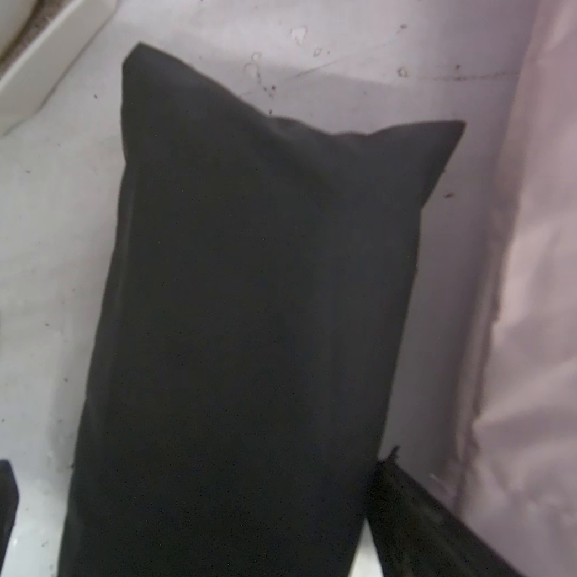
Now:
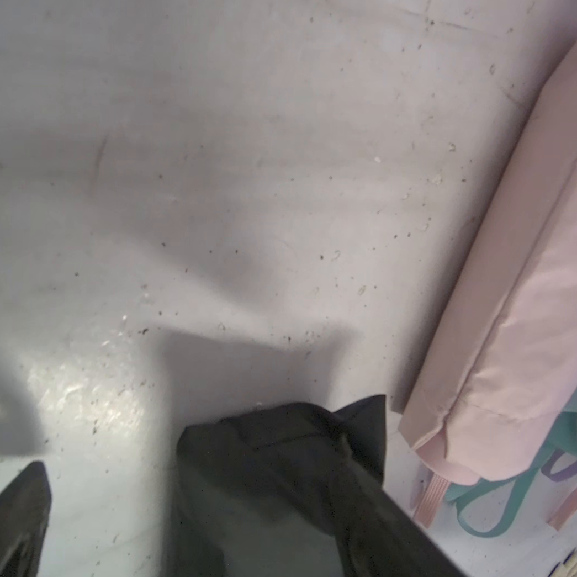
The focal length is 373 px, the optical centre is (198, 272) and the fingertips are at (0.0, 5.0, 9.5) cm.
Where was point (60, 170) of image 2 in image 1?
out of view
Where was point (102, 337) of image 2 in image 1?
[35, 475]
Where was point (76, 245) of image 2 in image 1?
out of view
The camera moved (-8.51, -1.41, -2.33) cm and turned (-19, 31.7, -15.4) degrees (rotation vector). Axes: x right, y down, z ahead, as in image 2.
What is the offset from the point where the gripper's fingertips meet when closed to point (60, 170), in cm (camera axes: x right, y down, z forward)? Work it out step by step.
Same point in image 1: out of view, so can't triangulate
Depth ≈ 8.2 cm
Right of the camera = (x - centre x) · depth / focal length = (60 - 198) · 8.2 / 373 = -3.0 cm
Down from the camera = (y - centre y) · depth / focal length = (170 - 272) · 8.2 / 373 = -2.2 cm
From the fingertips = (right, down, depth) - fingertips = (-3.0, -2.2, 8.2) - (0.0, 5.0, 9.5) = (-3.0, -7.2, -1.3) cm
Between the fingers? no
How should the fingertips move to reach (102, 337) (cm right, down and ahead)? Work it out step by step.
Same point in image 1: (35, 475)
Lens distortion: small
Corrected for the turn = (35, 475) rotated by (19, -31.7, 15.4) degrees = (-349, 299)
Parallax in x = -349 - 102 = -451 px
Pixels from centre = -349 - 198 = -547 px
Depth = (focal length · move right - pixels from centre · move ahead) / parallax = (373 · (-8.51) - (-547) · (-2.33)) / (-451) = (-3174.23 - 1274.51) / (-451) = -4448.74 / (-451) = 9.9 cm
Right of the camera = (x - centre x) · depth / focal length = (102 - 198) · 9.9 / 373 = -2.5 cm
Down from the camera = (y - centre y) · depth / focal length = (337 - 272) · 9.9 / 373 = 1.7 cm
From the fingertips = (right, down, depth) - fingertips = (-2.5, 1.7, 9.9) - (0.0, 5.0, 9.5) = (-2.5, -3.3, 0.4) cm
Between the fingers? no
